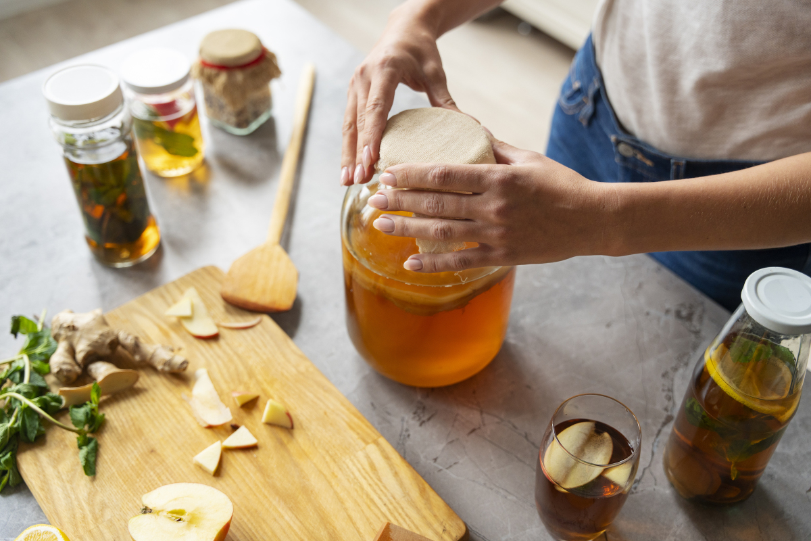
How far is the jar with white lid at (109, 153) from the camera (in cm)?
85.5
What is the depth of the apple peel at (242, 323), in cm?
86.3
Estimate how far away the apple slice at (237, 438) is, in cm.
72.9
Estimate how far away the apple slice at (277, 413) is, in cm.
74.9
